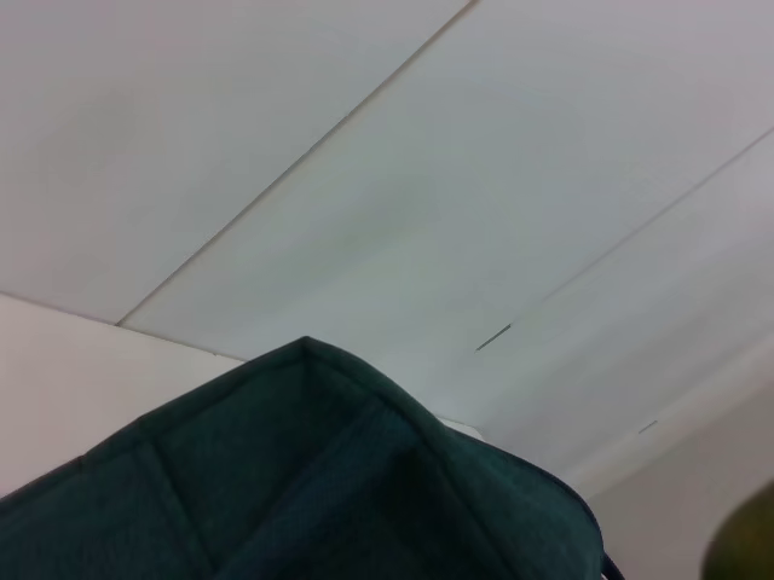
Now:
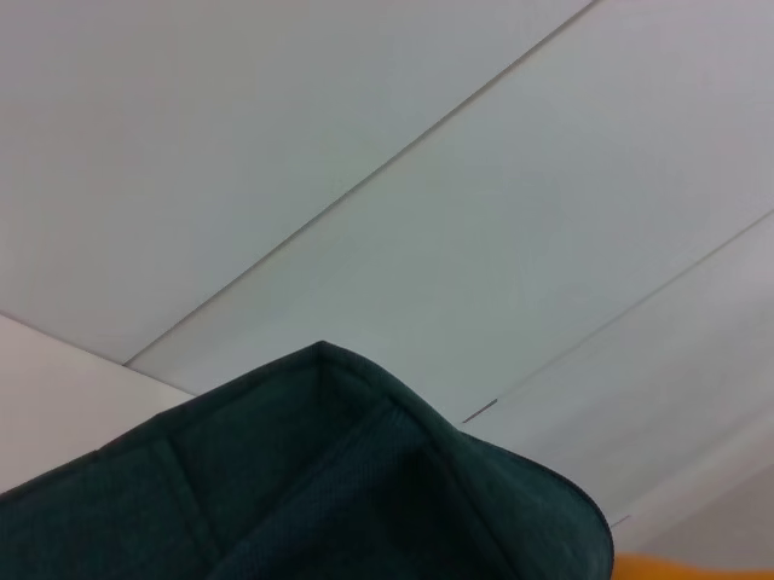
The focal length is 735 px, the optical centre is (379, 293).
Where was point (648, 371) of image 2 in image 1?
[667, 285]
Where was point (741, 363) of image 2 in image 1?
[766, 269]
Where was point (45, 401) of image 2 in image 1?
[35, 373]
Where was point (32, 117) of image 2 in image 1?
out of view
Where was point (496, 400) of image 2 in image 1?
[508, 326]
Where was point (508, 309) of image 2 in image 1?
[514, 238]
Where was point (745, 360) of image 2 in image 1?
[770, 266]
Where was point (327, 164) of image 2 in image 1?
[302, 109]
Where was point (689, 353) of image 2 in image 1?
[710, 264]
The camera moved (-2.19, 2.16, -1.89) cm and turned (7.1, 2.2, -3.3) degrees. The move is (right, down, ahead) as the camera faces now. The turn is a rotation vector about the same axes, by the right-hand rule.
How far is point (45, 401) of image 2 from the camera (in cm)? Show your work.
In image 1: (35, 373)
Lens distortion: small
With the camera's turn undone = (35, 373) rotated by (-7.1, -2.2, 3.3) degrees = (-14, 448)
Disparity in x = -14 - 45 = -59 px
Pixels from centre = -14 - 379 = -393 px
Depth = (focal length × move right - pixels from centre × move ahead) / disparity = (735 × (-2.19) - (-393) × (-1.89)) / (-59) = (-1609.65 - 742.77) / (-59) = -2352.42 / (-59) = 39.9 cm
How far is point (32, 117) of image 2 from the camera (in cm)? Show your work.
In image 1: out of view, so can't triangulate
Depth ≈ 33.1 cm
